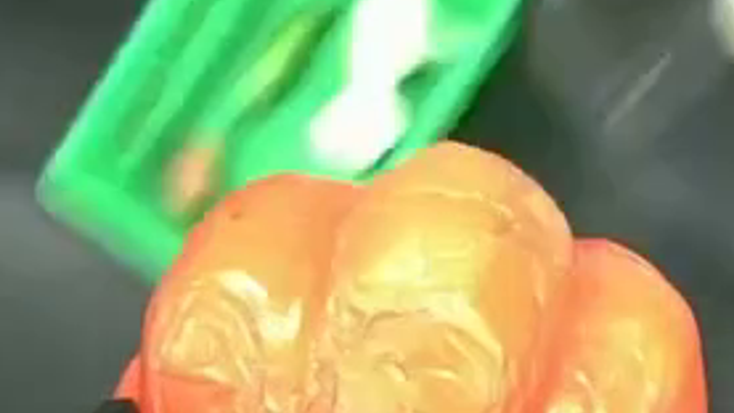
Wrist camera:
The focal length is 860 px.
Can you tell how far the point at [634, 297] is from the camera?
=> It's about 9.6 centimeters away.
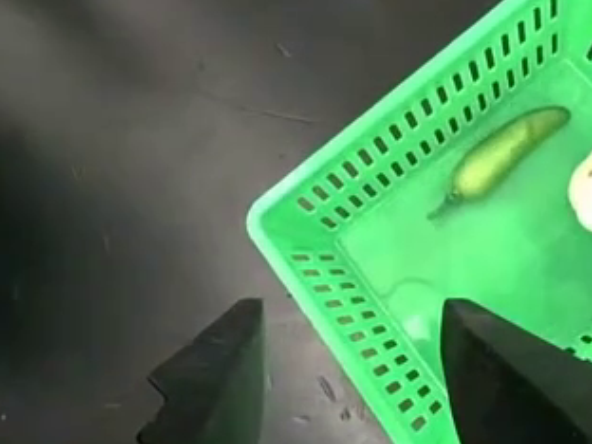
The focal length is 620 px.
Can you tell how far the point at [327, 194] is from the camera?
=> It's about 23.3 centimeters away.
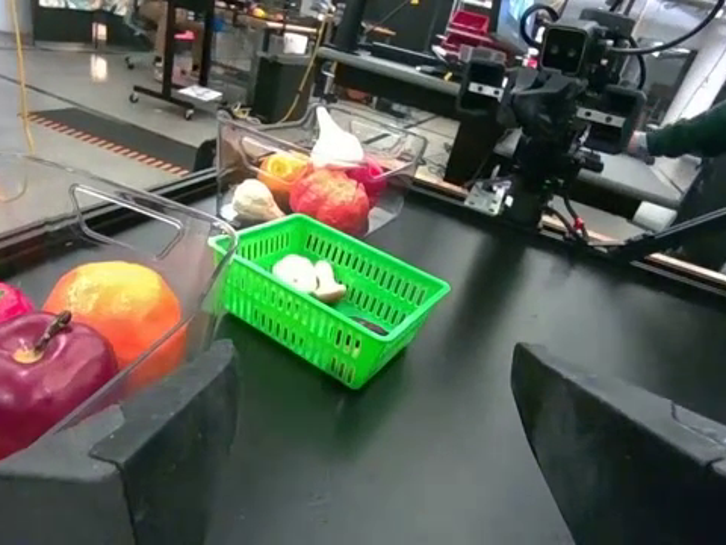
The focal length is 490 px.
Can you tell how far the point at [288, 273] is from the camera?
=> It's about 39.6 centimeters away.
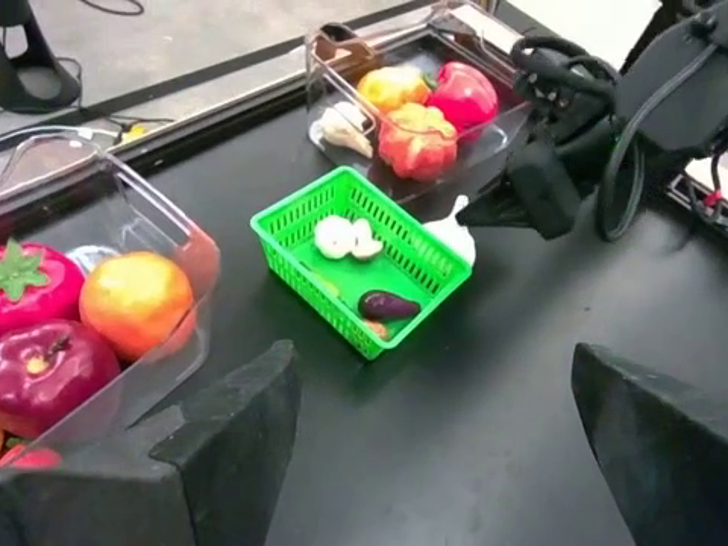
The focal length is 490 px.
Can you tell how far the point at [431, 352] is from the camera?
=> It's about 41.9 centimeters away.
